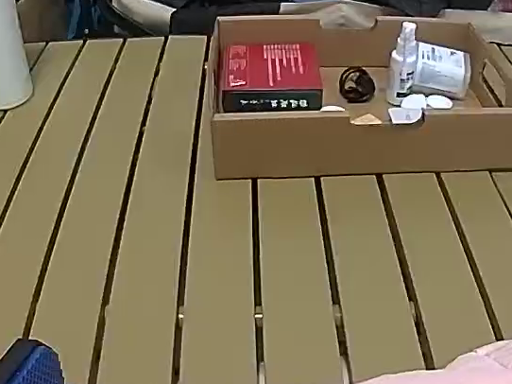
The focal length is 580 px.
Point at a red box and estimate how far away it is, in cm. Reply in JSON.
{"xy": [267, 72], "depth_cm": 61.5}
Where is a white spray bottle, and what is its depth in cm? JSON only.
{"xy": [404, 64], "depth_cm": 60.7}
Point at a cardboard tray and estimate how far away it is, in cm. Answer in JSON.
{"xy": [366, 152], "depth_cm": 52.9}
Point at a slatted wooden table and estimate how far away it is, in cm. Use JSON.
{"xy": [140, 237], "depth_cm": 47.2}
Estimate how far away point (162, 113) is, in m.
0.614
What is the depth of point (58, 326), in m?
0.396
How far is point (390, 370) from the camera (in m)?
0.386
